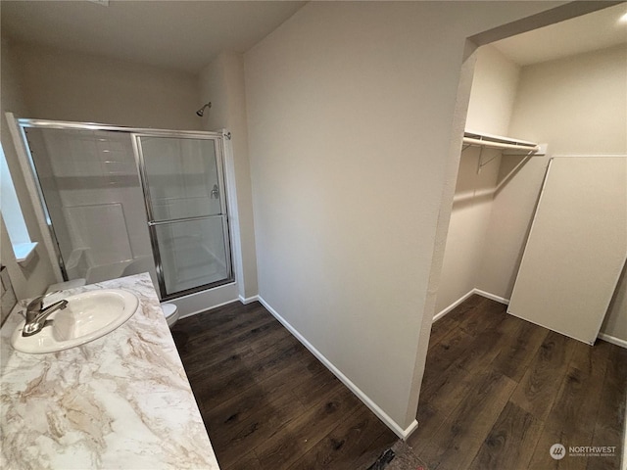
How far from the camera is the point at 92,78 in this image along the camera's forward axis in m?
2.17

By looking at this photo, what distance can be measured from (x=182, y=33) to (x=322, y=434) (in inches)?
113

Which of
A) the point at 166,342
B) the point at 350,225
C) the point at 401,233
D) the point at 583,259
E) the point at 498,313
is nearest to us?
the point at 166,342

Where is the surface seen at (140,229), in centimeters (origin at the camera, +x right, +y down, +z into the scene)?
(-188, -6, 259)

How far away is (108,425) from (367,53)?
5.55 ft

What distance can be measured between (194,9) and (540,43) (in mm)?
2484

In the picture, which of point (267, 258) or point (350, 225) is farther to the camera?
point (267, 258)

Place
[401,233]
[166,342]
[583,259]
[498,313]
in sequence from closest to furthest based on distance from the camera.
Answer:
[166,342], [401,233], [583,259], [498,313]

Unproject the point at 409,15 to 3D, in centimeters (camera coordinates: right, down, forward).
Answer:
(40, -90, 98)

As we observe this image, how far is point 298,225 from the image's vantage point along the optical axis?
6.25ft

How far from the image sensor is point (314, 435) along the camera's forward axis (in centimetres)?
139

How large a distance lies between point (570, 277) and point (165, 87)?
4.32m

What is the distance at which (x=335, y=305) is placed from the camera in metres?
1.69

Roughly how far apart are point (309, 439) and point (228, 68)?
282cm

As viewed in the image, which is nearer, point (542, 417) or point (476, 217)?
point (542, 417)

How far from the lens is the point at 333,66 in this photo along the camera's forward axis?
1.35m

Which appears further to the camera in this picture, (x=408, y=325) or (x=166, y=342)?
(x=408, y=325)

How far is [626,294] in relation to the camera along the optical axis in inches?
77.1

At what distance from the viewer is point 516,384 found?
5.55 ft

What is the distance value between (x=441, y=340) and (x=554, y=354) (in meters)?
0.84

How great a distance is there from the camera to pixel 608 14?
140 centimetres

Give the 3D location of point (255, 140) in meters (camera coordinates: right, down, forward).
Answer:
(-0.54, -0.87, 2.20)

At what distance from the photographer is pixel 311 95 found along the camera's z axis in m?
1.53
